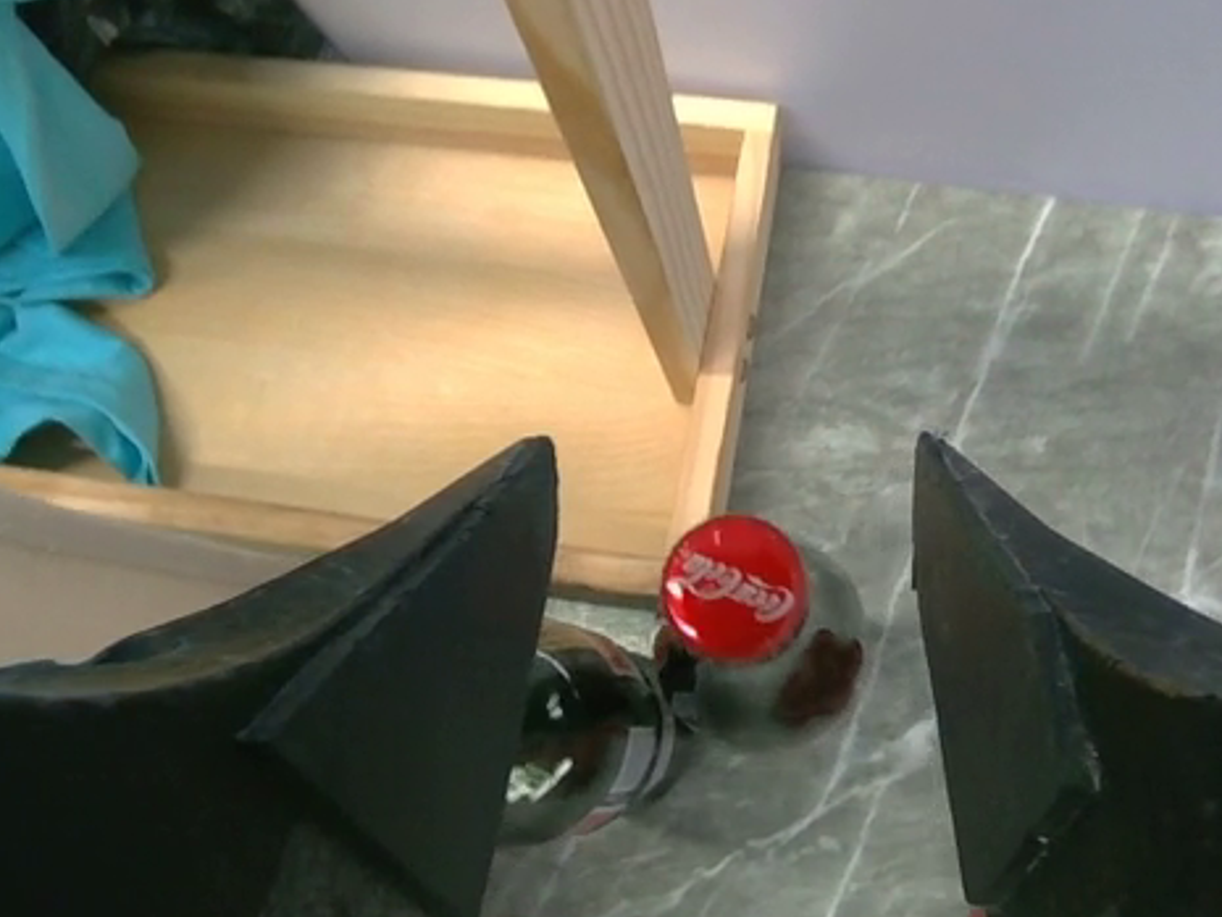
camera frame: the location of the red cap near (737, 589) relative to the cola bottle near (597, 742), as left/right, up/down, forward/back distances?
=> Right by 1.5 in; up by 2.3 in; back by 3.1 in
I'm curious, is the red cap near (737, 589) wider than 2 in? Write 1 for yes and 0 for no.
=> 0
